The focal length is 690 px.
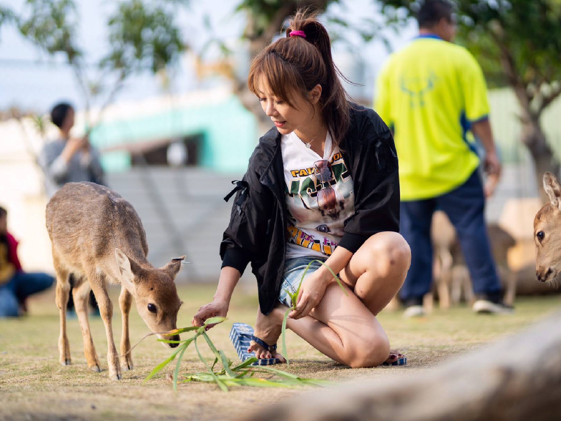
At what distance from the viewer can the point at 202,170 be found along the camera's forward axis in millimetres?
14273

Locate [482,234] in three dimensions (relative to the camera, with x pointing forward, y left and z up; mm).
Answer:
(6105, -1776, -214)

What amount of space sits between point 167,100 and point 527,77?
8652 millimetres

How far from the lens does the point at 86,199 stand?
162 inches

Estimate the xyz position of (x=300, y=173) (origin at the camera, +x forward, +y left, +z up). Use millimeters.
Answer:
(3715, -106, 196)

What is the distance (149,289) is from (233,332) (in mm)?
588

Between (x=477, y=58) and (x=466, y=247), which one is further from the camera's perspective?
(x=477, y=58)

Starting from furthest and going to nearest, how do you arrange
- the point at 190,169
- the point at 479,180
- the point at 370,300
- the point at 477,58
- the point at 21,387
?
the point at 190,169 → the point at 477,58 → the point at 479,180 → the point at 370,300 → the point at 21,387

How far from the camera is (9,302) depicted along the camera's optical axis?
7.96 meters

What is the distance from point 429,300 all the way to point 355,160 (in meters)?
4.58

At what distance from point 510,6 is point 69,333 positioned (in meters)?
6.04

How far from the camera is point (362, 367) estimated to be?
3.47 m

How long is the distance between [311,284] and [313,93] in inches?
38.0

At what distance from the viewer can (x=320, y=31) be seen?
143 inches

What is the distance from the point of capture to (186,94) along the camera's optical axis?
16078 millimetres

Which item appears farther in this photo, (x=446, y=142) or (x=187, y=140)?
(x=187, y=140)

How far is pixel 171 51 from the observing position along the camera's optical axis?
31.7 feet

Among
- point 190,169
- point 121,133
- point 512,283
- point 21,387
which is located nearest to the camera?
point 21,387

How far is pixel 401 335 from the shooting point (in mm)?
4957

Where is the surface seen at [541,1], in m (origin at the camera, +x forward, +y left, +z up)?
(8.29, -3.12, 2.50)

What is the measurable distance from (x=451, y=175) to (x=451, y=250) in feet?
8.39

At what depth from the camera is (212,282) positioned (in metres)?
12.7

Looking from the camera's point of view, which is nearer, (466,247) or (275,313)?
(275,313)
